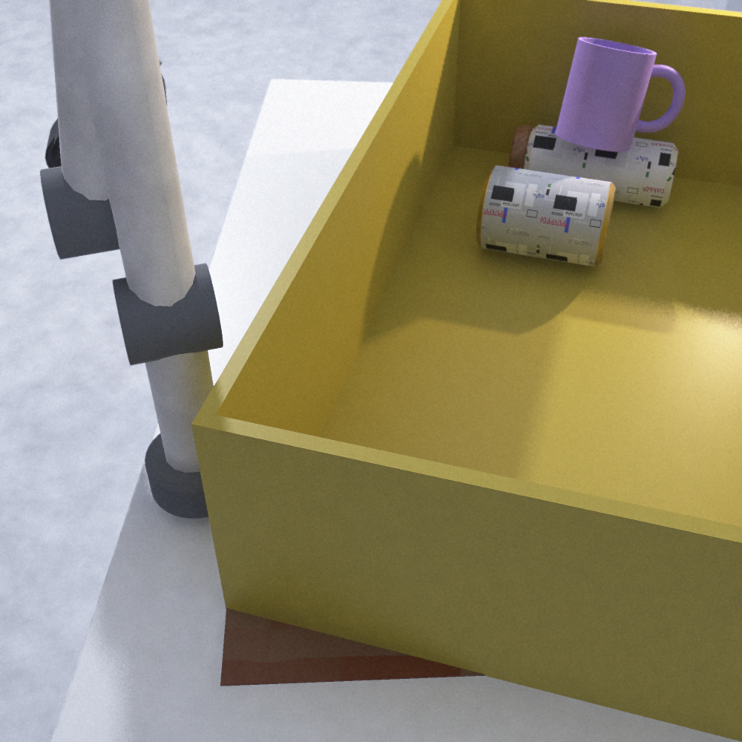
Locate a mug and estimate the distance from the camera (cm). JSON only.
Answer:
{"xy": [612, 95], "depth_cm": 87.1}

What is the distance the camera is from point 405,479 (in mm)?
514

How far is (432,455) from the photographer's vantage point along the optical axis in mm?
740

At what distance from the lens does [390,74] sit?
2509 millimetres

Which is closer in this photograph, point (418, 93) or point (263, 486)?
point (263, 486)

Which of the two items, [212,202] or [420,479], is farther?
[212,202]

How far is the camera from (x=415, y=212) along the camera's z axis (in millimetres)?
938

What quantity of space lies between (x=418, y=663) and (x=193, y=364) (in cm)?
22.9

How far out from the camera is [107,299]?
73.74 inches

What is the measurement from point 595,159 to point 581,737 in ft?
1.796

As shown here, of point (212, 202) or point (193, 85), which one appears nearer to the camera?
point (212, 202)

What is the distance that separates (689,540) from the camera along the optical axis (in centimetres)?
48.3

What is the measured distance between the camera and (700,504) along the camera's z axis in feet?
2.313

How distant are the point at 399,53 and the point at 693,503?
209.4 centimetres

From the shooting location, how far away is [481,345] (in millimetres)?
829

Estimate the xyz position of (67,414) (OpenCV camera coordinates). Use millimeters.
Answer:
(-493, 71, 1656)

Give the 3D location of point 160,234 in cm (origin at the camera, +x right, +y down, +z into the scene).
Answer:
(-11.7, -7.6, 56.7)

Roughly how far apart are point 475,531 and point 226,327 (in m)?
0.390
